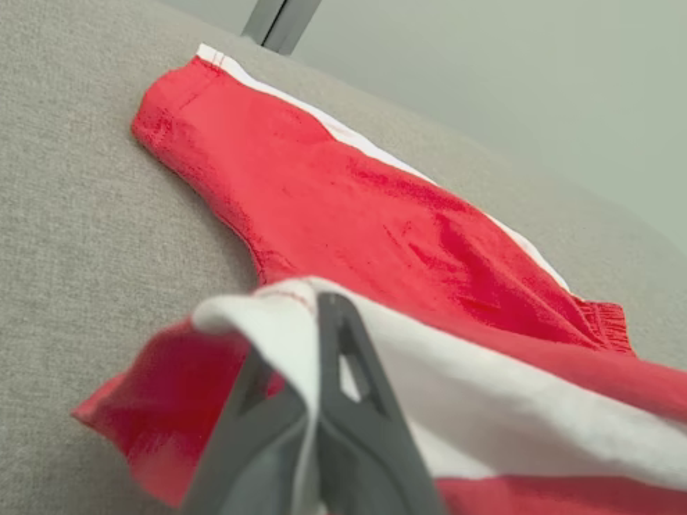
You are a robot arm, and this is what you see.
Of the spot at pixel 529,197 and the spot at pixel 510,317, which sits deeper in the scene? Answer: the spot at pixel 529,197
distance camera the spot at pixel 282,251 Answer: 30.5 cm
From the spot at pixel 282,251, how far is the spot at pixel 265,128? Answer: 9.7 cm
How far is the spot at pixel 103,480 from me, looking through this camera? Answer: 20.5 cm
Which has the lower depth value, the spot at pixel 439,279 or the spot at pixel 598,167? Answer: the spot at pixel 439,279
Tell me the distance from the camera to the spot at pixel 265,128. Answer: 37.2 cm
